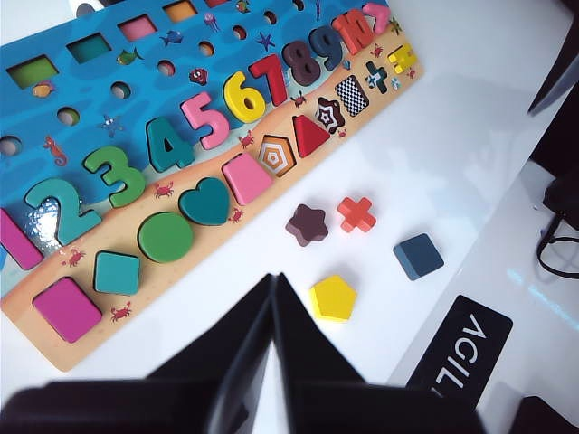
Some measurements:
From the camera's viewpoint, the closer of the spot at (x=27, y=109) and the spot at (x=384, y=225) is the spot at (x=27, y=109).
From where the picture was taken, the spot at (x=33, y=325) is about 0.269 meters away.
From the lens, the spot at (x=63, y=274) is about 0.281 meters away.
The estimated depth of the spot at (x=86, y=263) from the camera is 0.288 meters.
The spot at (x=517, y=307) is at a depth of 0.469 meters.
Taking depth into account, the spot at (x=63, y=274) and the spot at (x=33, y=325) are 0.036 meters apart.
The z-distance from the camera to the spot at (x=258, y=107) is 0.368 meters.
